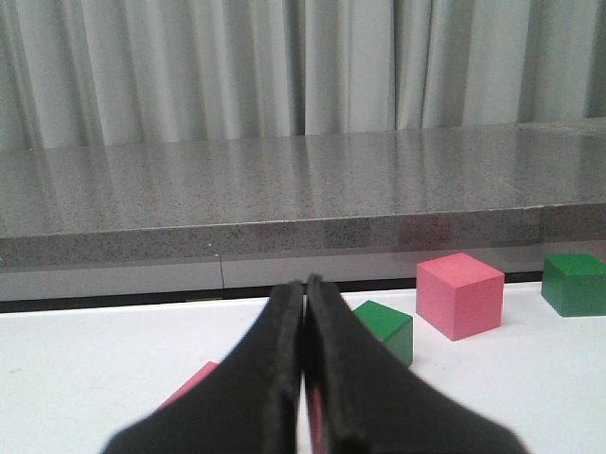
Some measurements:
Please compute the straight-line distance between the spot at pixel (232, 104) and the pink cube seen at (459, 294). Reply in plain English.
~81.7 cm
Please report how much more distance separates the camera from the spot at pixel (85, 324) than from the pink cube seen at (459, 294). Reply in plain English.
It's 8.5 cm farther away.
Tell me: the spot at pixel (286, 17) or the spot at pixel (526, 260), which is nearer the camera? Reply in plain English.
That's the spot at pixel (526, 260).
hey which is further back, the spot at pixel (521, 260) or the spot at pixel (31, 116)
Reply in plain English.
The spot at pixel (31, 116) is further.
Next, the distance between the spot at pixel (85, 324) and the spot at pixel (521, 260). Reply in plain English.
Straight line: 50.8 cm.
